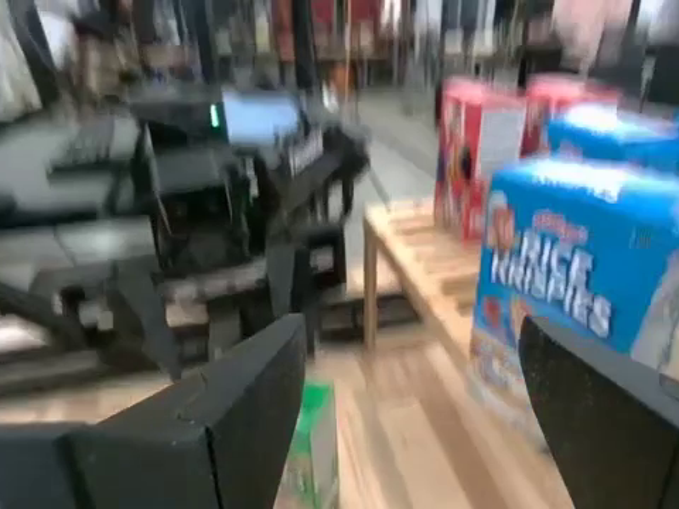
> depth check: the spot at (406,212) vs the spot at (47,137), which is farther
the spot at (47,137)
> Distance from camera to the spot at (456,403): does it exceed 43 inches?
no
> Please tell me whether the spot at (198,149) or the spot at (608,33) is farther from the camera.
the spot at (608,33)
